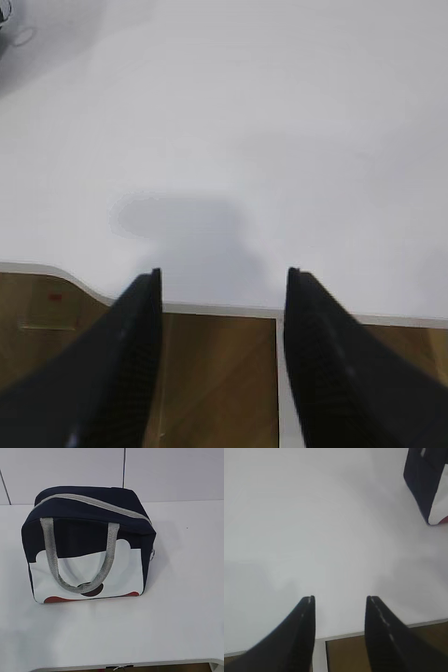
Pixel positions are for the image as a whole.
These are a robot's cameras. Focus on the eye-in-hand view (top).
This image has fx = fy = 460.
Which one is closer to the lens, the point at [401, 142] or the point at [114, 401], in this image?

the point at [114, 401]

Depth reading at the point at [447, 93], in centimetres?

~47.8cm

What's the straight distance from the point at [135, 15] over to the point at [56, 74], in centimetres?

~12.6cm

